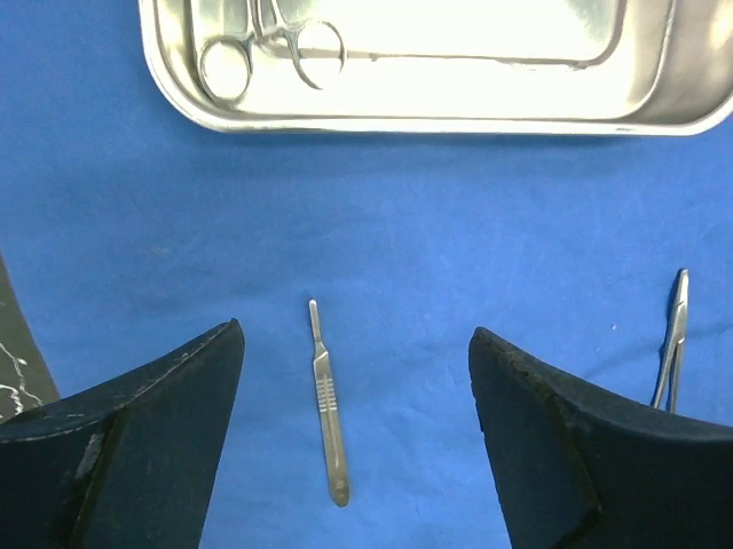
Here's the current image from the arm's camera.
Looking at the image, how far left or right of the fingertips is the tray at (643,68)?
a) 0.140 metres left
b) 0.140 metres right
b)
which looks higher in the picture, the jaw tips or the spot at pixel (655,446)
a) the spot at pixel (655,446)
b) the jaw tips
b)
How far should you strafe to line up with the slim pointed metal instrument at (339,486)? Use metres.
0.009 metres left
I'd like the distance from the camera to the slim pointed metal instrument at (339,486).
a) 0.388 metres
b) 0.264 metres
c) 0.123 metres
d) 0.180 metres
b)
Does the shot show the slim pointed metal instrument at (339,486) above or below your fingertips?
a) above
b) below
b)
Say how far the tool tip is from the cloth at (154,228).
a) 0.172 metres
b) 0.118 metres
b)
